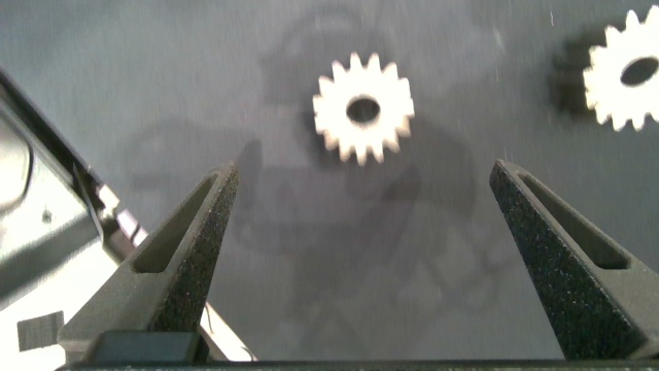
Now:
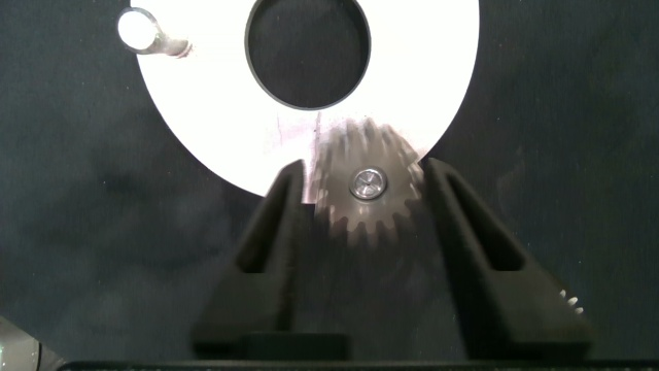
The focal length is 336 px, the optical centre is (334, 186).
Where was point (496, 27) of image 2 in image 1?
out of view
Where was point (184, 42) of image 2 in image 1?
out of view
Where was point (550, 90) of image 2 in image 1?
out of view
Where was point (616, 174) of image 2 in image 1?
out of view
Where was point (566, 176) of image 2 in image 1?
out of view
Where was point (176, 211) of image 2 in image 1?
out of view
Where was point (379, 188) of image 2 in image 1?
out of view
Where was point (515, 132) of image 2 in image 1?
out of view
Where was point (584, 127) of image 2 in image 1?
out of view
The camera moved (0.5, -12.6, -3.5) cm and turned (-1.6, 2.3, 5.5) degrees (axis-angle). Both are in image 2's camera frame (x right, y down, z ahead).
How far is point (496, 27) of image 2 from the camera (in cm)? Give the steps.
Match in image 1: out of view, so can't triangulate
Depth by eye ≈ 13.9 cm
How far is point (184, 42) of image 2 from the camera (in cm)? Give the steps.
Match in image 1: out of view, so can't triangulate
Depth by eye ≈ 13.1 cm
